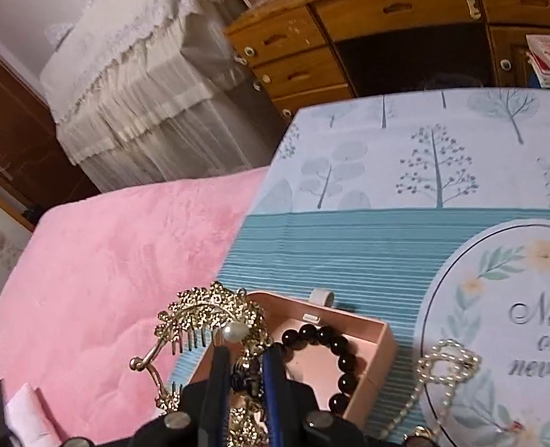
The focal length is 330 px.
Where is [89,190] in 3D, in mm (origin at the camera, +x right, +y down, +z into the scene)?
(-1853, -383, 2948)

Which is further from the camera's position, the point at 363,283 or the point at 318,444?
the point at 363,283

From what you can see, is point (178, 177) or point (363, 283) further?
point (178, 177)

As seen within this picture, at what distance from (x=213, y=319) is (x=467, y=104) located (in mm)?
385

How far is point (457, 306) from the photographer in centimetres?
21.5

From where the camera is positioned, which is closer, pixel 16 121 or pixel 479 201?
pixel 479 201

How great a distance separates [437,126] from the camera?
341 millimetres

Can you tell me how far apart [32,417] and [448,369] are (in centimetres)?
75.2

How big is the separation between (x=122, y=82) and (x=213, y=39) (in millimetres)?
498

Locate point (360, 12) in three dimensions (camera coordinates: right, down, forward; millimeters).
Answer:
(263, -635, 812)

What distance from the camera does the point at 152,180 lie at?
5.802 ft

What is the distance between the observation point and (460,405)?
0.169m

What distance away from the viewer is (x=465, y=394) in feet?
0.564

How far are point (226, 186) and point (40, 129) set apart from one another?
2.904 m

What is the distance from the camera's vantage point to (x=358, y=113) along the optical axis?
426mm

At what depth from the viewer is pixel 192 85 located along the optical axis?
1163mm

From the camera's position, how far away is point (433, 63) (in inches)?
35.43

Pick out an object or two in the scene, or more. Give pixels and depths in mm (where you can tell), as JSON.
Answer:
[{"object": "gold hair ornament", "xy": [210, 316], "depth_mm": 138}, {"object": "pearl necklace", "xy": [446, 368]}, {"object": "tree-print cloth", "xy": [460, 158], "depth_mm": 299}, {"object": "box", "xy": [374, 362], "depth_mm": 180}]
